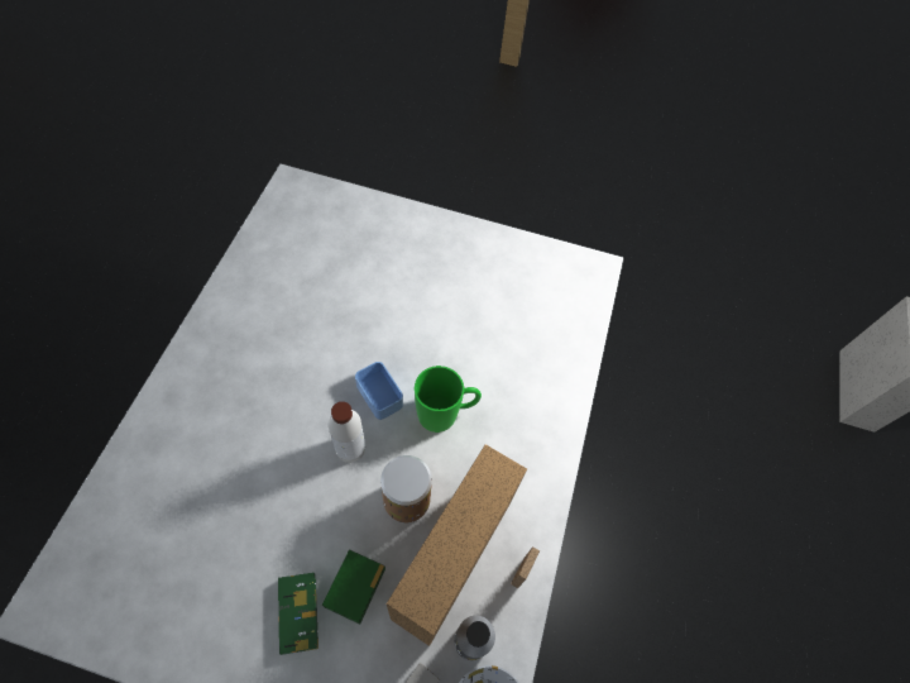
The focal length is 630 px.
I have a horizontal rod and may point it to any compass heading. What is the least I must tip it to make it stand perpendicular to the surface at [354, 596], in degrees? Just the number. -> 90
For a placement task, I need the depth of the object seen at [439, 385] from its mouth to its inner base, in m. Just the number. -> 0.10
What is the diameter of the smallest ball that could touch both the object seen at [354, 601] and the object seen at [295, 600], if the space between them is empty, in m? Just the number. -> 0.01
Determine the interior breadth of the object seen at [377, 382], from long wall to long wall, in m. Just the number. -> 0.05
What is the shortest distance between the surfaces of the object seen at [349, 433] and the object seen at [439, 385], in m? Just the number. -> 0.09
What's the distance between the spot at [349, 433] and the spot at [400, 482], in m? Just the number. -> 0.10
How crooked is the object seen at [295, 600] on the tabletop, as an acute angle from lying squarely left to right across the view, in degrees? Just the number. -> 81
